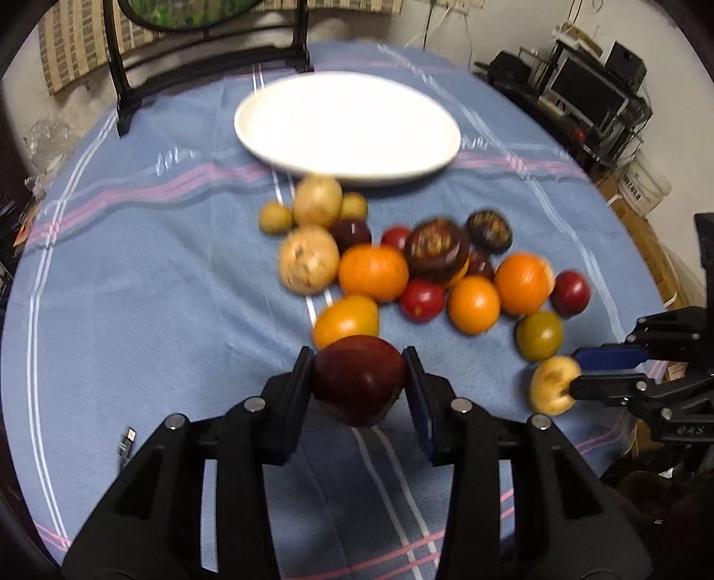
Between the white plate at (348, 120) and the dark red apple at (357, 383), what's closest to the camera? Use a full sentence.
Weighing the white plate at (348, 120) against the dark red apple at (357, 383) for camera distance, the nearer is the dark red apple.
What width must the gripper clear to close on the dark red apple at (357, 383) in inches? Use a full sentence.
To fit around the dark red apple at (357, 383), the fingers should spread 1.4 inches.
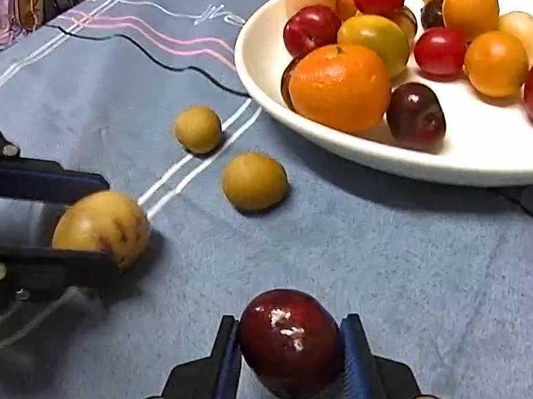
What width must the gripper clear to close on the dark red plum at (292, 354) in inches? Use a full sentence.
To fit around the dark red plum at (292, 354), the fingers should spread 1.2 inches.
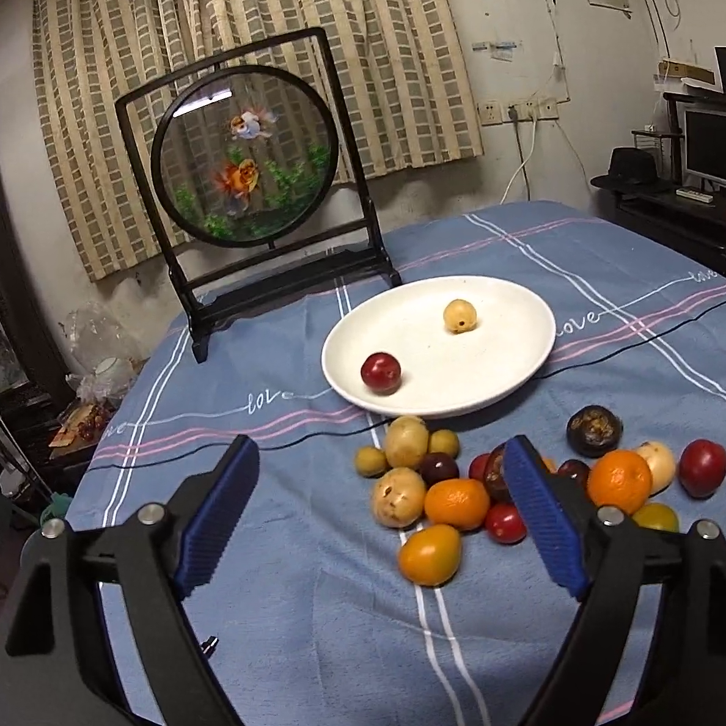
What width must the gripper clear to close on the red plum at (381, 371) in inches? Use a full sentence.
To fit around the red plum at (381, 371), the fingers should spread 1.5 inches.
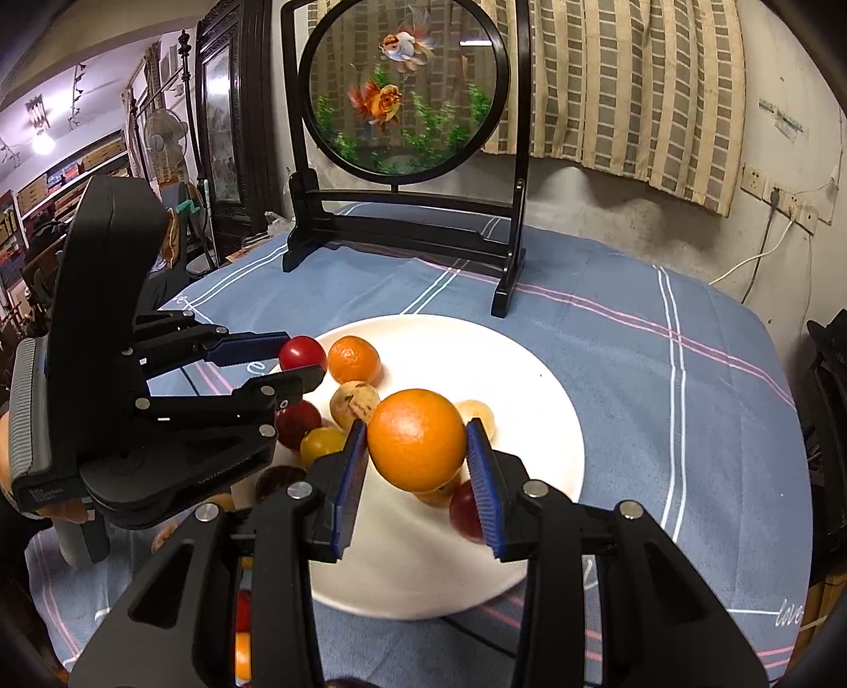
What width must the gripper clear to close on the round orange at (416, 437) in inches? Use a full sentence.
To fit around the round orange at (416, 437), the fingers should spread 1.3 inches.
